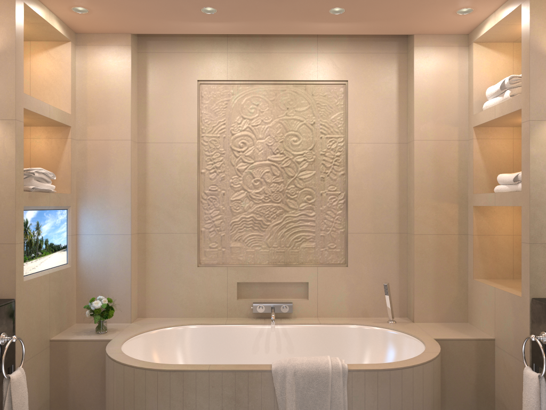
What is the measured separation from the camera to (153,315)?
3.35 meters

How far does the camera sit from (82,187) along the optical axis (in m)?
3.20

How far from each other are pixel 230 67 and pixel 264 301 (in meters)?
1.68

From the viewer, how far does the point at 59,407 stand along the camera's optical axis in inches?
111

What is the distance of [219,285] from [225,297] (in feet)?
0.30

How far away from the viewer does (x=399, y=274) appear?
3367mm

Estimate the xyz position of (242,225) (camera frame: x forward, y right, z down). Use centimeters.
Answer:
(338, -22, 14)

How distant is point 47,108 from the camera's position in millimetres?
2785

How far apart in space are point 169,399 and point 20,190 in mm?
1326

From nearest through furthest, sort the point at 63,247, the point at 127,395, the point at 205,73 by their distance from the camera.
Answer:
the point at 127,395, the point at 63,247, the point at 205,73

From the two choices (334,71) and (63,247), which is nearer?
(63,247)

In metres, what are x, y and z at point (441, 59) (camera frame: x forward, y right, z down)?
(3.22, 1.14, -0.99)

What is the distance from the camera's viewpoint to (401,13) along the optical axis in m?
2.87

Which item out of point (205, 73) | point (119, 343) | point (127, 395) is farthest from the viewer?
point (205, 73)

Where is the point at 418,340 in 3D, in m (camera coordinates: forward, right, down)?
(2.84, 0.87, 0.82)

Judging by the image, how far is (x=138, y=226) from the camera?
11.0 ft

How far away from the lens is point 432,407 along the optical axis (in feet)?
8.08

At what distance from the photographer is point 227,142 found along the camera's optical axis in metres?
3.39

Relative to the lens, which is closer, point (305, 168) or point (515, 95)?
point (515, 95)

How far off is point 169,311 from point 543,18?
114 inches

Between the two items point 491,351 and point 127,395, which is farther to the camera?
point 491,351

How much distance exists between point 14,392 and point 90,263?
106cm

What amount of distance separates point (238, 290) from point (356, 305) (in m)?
0.85
